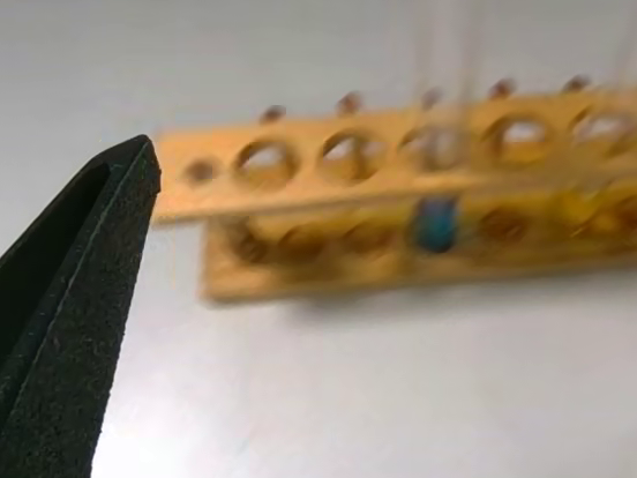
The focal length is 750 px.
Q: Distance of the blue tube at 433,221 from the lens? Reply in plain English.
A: The camera is separated from the blue tube at 433,221 by 30.0 centimeters.
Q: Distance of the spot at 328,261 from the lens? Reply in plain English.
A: The camera is separated from the spot at 328,261 by 32.8 centimeters.
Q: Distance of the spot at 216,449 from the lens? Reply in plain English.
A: The camera is separated from the spot at 216,449 by 31.5 centimeters.
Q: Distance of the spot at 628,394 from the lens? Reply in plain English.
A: The camera is separated from the spot at 628,394 by 29.6 centimeters.
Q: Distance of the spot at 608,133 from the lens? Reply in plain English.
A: The camera is separated from the spot at 608,133 by 25.0 centimeters.
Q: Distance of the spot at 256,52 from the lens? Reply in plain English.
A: The camera is separated from the spot at 256,52 by 40.5 centimeters.
